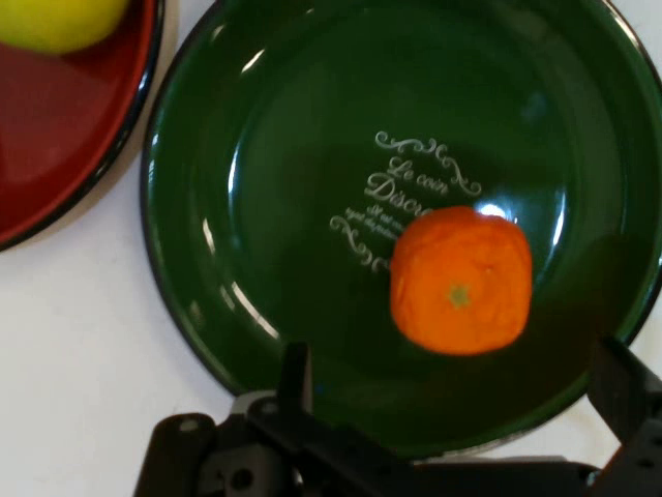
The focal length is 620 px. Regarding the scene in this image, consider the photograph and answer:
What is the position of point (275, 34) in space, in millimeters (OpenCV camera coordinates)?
(-26, -97, 287)

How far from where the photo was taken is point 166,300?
28.4cm

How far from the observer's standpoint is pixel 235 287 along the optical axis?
30.5cm

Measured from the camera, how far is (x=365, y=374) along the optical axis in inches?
11.85

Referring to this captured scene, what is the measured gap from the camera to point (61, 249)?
323 millimetres

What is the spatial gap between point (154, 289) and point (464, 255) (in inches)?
6.28

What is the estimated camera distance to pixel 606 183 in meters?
0.28

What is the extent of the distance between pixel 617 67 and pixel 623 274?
87mm

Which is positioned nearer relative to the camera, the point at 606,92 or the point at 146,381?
the point at 606,92

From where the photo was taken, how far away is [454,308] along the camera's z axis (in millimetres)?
246

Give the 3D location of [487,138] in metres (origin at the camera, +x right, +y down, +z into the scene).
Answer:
(0.071, -0.050, 0.287)

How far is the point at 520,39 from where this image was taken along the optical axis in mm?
277

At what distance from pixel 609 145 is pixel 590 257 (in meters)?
0.05

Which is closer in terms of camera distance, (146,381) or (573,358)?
(573,358)

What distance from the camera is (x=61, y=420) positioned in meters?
0.33

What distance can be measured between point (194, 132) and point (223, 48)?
4.0 centimetres
